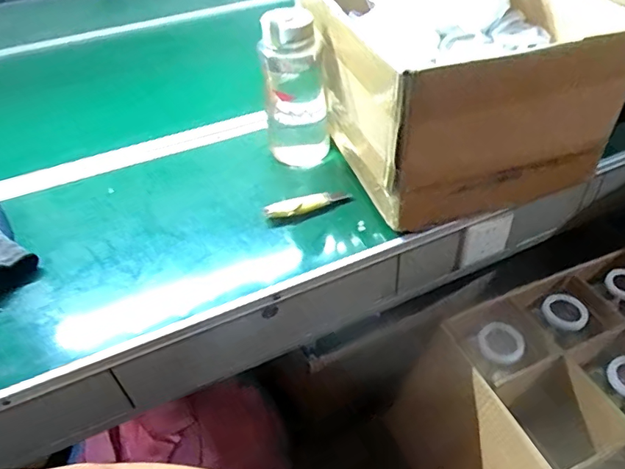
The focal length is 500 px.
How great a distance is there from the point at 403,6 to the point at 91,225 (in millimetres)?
544

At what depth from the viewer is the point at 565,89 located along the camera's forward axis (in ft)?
1.717

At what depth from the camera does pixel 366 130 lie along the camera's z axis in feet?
2.691

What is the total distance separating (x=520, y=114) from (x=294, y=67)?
0.291 meters

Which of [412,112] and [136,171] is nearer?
[412,112]

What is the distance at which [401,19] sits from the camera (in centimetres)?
74.5

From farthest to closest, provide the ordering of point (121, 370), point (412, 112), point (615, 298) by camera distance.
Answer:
point (615, 298)
point (121, 370)
point (412, 112)

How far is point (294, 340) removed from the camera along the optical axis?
66.1 cm

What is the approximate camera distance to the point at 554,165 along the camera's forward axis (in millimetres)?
600

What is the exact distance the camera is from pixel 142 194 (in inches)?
26.99

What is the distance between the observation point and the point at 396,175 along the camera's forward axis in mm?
537

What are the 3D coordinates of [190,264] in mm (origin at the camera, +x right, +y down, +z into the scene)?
(-145, 35, 590)

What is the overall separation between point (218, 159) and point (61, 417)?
378 millimetres

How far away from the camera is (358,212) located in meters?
0.629

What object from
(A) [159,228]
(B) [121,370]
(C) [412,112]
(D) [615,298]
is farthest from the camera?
(D) [615,298]

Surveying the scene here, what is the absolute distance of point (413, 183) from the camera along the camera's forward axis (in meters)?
0.546

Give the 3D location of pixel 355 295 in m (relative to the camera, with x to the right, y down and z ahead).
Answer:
(0.056, 0.081, 0.654)

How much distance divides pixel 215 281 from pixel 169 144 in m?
0.298

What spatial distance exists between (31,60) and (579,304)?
48.38 inches

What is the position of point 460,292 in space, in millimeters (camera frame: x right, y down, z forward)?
(246, 97, 826)

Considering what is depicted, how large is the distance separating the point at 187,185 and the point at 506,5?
48.6 centimetres

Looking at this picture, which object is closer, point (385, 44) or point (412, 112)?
point (412, 112)

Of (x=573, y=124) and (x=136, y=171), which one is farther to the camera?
(x=136, y=171)
